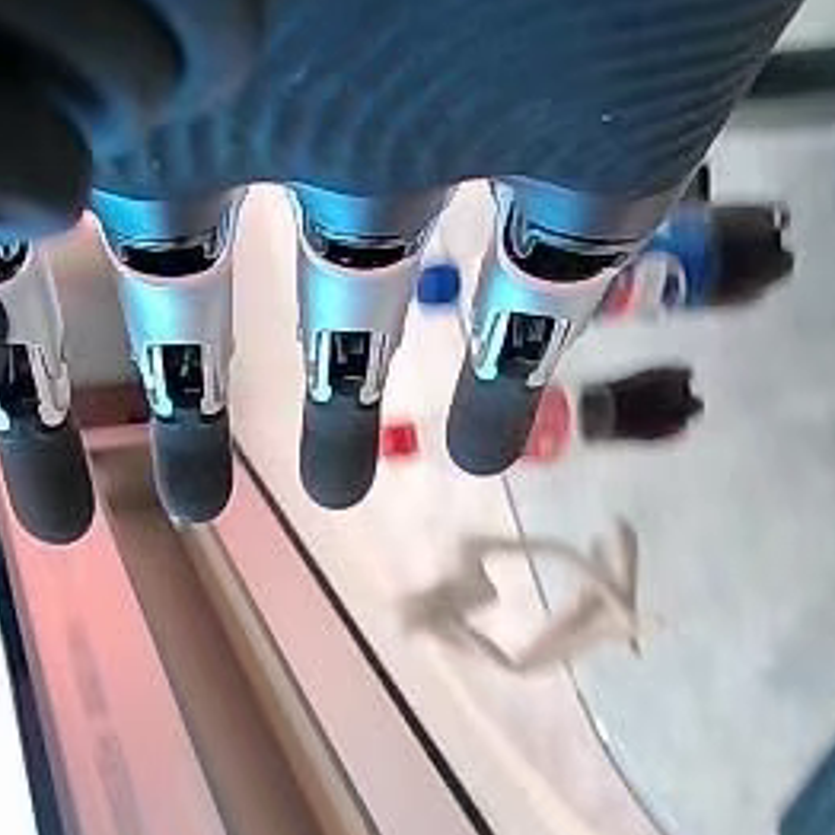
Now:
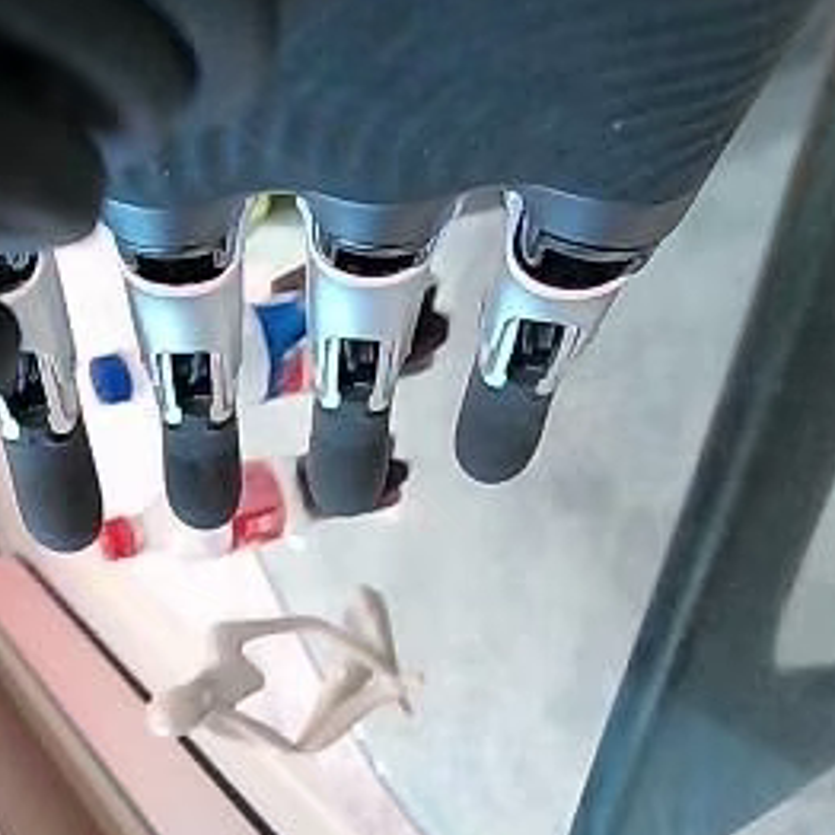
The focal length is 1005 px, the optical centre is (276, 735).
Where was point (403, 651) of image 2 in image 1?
[644, 591]
